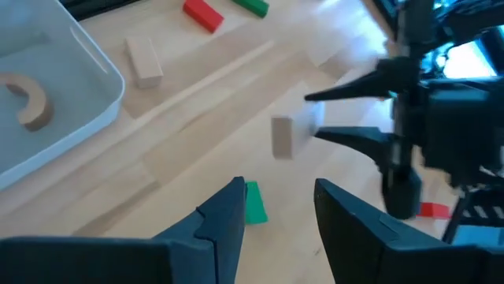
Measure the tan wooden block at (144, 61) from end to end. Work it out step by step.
Actual size ≈ 6.6 cm
Opposite edges: (138, 37), (152, 87)
Size in the image = √((152 - 138)² + (87 - 37)²) = 52 px
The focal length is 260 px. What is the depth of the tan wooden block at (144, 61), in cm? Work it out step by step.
Depth = focal length · actual size / size in the image = 260 · 6.6 / 52 = 33.0 cm
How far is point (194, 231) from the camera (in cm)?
6.1
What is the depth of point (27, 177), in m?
0.274
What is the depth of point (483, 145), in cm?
16.2
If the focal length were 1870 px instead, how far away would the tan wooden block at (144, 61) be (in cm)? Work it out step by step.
Depth = focal length · actual size / size in the image = 1870 · 6.6 / 52 = 237.3 cm
